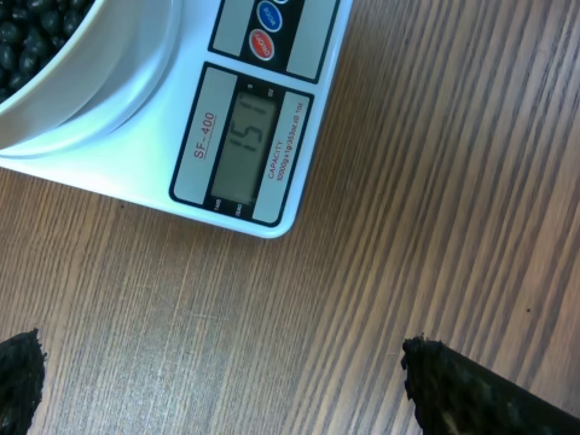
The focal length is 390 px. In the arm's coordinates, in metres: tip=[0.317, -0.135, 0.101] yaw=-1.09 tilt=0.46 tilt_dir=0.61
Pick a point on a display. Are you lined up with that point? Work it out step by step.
Display: at (245, 144)
Going straight down, the gripper lands at: (246, 283)
Error right in the picture ~ 0.000 m
Error up in the picture ~ 0.069 m
Picture right, in the arm's axes = (cos(yaw), sin(yaw)) = (cos(-1.09), sin(-1.09)) = (0.462, -0.887)
Picture up, in the arm's axes = (-sin(yaw), cos(yaw)) = (0.887, 0.462)
Move = error right * picture right + error up * picture up = 0.000 * (0.462, -0.887) + 0.069 * (0.887, 0.462) = (0.061, 0.032) m
Target = tip + move = (0.317, -0.135) + (0.061, 0.032) = (0.378, -0.103) m
Distance to move = sqrt(0.061**2 + 0.032**2) = 0.069 m
Lined up (within 0.02 m)? 0.069 >= 0.02, so no
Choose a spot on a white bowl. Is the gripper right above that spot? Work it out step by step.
White bowl: at (41, 106)
Going straight down, the gripper lands at: (246, 283)
Error right in the picture ~ -0.058 m
Error up in the picture ~ 0.066 m
Picture right, in the arm's axes = (cos(yaw), sin(yaw)) = (cos(-1.09), sin(-1.09)) = (0.462, -0.887)
Picture up, in the arm's axes = (-sin(yaw), cos(yaw)) = (0.887, 0.462)
Move = error right * picture right + error up * picture up = -0.058 * (0.462, -0.887) + 0.066 * (0.887, 0.462) = (0.032, 0.082) m
Target = tip + move = (0.317, -0.135) + (0.032, 0.082) = (0.349, -0.053) m
Distance to move = sqrt(0.032**2 + 0.082**2) = 0.088 m
Lined up (within 0.02 m)? 0.088 >= 0.02, so no
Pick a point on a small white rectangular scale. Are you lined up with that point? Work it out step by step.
Small white rectangular scale: at (204, 158)
Going straight down, the gripper lands at: (246, 283)
Error right in the picture ~ -0.020 m
Error up in the picture ~ 0.062 m
Picture right, in the arm's axes = (cos(yaw), sin(yaw)) = (cos(-1.09), sin(-1.09)) = (0.462, -0.887)
Picture up, in the arm's axes = (-sin(yaw), cos(yaw)) = (0.887, 0.462)
Move = error right * picture right + error up * picture up = -0.020 * (0.462, -0.887) + 0.062 * (0.887, 0.462) = (0.046, 0.046) m
Target = tip + move = (0.317, -0.135) + (0.046, 0.046) = (0.363, -0.089) m
Distance to move = sqrt(0.046**2 + 0.046**2) = 0.065 m
Lined up (within 0.02 m)? 0.065 >= 0.02, so no
